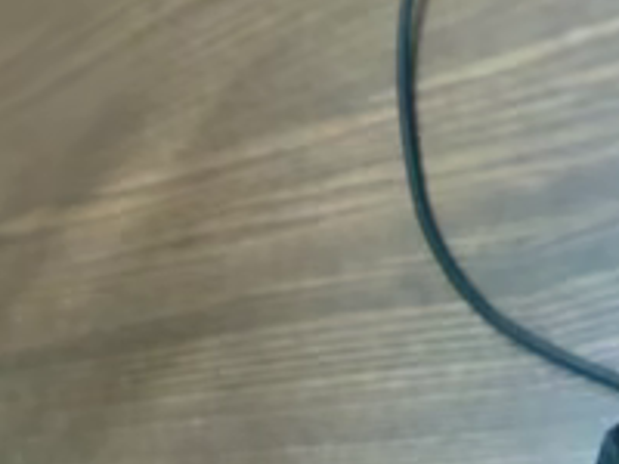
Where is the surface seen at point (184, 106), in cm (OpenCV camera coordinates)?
(-5.8, -5.7, 45.5)

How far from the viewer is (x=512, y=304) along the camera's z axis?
338 mm

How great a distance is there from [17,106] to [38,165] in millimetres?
52

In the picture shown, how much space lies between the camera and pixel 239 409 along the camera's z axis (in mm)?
375

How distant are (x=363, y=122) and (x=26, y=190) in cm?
18.8

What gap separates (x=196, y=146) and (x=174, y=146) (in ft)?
0.042

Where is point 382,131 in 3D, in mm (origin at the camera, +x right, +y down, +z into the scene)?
(26, -39, 390)

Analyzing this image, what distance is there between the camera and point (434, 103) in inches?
15.05

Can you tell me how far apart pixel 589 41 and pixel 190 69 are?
181 mm

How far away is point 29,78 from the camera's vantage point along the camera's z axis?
0.531 m

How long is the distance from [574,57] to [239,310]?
0.493 ft

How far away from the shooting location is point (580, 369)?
0.320 metres

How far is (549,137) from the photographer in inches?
13.92

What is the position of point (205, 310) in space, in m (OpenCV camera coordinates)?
(-0.042, 0.031, 0.401)

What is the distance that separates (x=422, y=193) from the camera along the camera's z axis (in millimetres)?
368

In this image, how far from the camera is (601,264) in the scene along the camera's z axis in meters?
0.328

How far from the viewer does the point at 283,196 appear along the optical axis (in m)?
0.403

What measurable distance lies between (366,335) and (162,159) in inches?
5.47
